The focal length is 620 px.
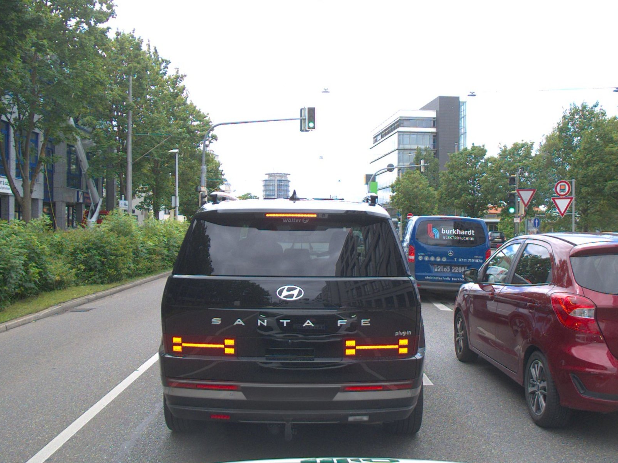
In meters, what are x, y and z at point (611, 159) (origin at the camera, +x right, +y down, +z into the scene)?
(22.22, -5.04, 45.46)

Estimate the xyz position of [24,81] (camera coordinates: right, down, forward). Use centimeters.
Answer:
(-1087, -547, 2393)

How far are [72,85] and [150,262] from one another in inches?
369

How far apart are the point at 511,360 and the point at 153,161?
38656mm

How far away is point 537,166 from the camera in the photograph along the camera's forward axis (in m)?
55.5

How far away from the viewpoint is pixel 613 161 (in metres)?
41.6

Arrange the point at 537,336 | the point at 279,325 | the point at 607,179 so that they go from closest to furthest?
1. the point at 279,325
2. the point at 537,336
3. the point at 607,179

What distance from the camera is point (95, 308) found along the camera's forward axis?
12901 millimetres

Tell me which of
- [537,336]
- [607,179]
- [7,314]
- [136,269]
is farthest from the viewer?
[607,179]

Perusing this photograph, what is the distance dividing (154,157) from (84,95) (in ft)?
43.4

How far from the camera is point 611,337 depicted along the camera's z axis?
4.29m

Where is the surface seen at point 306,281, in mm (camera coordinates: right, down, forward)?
(-16, 297, 3844)

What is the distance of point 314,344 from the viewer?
368 centimetres

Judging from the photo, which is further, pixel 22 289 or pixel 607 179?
pixel 607 179

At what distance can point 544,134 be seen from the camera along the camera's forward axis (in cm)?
6052

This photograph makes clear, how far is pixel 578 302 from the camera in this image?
4568 millimetres

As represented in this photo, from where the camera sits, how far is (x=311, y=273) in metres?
3.77

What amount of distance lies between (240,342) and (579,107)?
65.2 metres

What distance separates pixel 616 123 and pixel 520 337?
45.1 meters

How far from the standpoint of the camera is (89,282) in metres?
15.8

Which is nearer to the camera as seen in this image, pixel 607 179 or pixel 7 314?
pixel 7 314

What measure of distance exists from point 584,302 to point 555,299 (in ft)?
1.25

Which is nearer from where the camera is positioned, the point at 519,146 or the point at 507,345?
the point at 507,345
